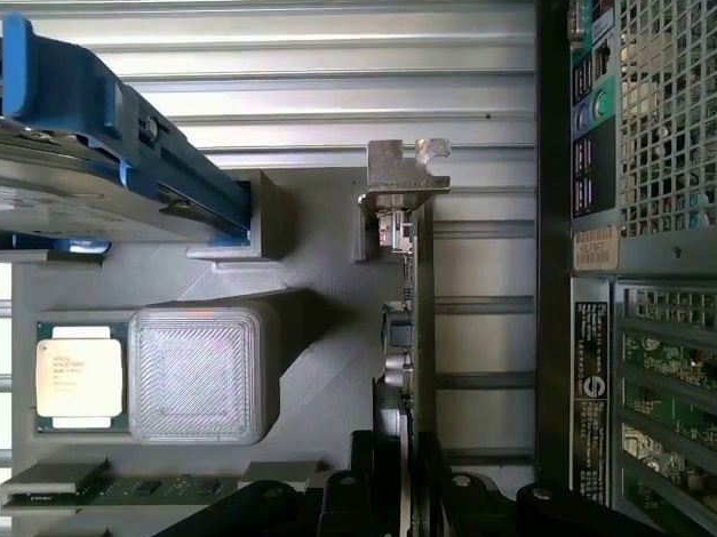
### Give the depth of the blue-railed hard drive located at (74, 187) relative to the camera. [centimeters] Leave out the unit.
11.3

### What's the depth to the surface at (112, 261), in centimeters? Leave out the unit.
23.2

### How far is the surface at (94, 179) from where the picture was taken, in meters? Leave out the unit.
0.105

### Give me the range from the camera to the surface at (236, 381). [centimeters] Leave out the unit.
8.8

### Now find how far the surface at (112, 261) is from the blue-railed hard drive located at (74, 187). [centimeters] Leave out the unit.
13.2

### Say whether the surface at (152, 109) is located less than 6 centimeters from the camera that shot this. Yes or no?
No.

